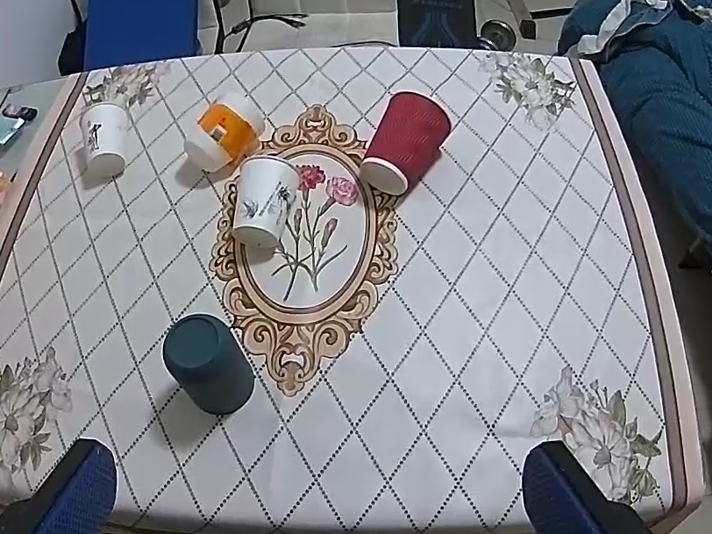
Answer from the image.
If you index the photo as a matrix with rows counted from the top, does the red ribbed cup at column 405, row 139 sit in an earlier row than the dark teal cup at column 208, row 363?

yes

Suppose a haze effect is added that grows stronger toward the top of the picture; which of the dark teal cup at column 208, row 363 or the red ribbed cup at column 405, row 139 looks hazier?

the red ribbed cup

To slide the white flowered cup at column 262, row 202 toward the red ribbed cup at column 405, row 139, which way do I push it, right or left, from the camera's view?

right

